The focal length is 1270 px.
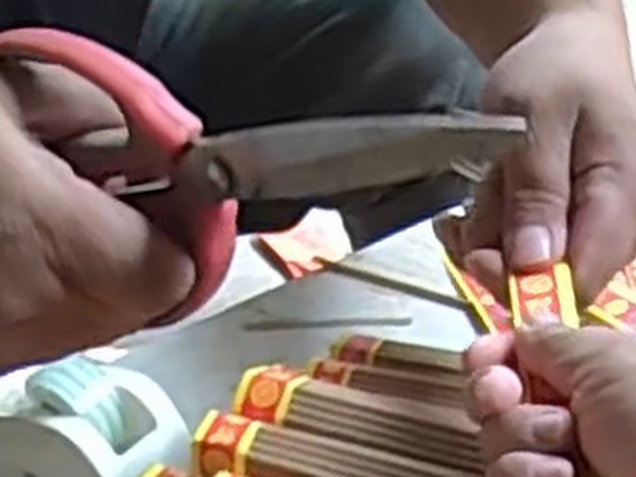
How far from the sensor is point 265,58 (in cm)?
80.5

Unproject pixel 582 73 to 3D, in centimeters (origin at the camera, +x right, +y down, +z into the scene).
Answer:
(9.5, -6.0, 45.5)

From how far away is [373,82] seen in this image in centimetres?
78.1

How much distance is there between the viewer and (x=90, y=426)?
521 mm

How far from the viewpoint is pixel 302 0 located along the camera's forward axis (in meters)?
0.798

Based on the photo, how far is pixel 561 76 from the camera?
0.453 metres

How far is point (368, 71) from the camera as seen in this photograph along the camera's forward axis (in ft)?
2.559

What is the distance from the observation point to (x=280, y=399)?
0.468m

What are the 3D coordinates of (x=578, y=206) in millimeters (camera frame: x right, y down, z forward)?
(91, -12, 442)

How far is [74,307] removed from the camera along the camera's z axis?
15.19 inches

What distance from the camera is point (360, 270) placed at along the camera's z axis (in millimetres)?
671
